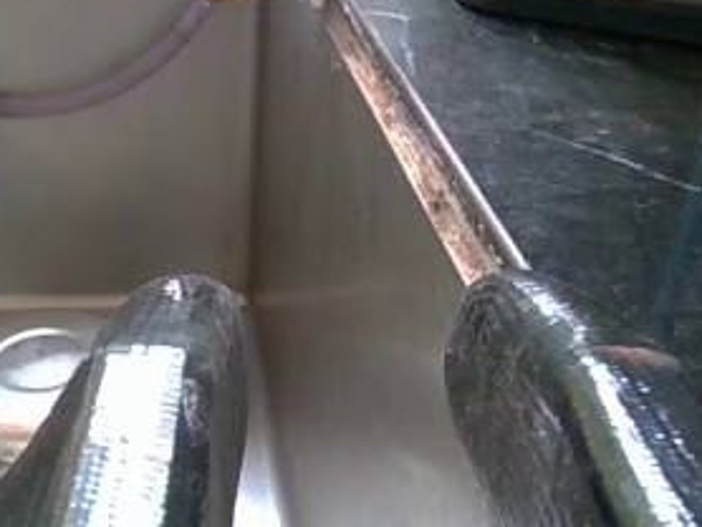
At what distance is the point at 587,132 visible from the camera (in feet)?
0.806

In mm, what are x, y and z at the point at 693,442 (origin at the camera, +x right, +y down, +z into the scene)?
(23, 12, 69)

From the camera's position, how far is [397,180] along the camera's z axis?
24.7 cm

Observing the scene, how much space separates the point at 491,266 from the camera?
0.628 feet

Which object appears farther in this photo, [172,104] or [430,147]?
[172,104]

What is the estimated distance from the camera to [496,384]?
0.091 meters

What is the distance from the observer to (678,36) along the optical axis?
1.022 feet

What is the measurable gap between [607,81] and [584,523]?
0.226m

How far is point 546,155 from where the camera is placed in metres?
0.231

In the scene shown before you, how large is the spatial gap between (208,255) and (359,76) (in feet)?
0.950

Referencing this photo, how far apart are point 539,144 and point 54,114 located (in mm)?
347

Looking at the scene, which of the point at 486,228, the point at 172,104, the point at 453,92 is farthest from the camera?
the point at 172,104

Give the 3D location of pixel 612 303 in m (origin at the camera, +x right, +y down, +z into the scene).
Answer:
(0.043, 0.007, 0.173)

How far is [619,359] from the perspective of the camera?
7.8cm

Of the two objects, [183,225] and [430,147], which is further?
[183,225]

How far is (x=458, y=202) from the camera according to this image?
0.696ft

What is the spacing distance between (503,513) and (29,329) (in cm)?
44.0

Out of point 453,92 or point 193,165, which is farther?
point 193,165

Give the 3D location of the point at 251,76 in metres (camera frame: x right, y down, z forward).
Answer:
(-0.051, -0.096, 0.516)

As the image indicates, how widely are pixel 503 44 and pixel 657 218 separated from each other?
0.112m

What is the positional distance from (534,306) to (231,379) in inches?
1.07

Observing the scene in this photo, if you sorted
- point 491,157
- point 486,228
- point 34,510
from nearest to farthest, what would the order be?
1. point 34,510
2. point 486,228
3. point 491,157

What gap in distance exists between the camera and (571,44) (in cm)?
30.6
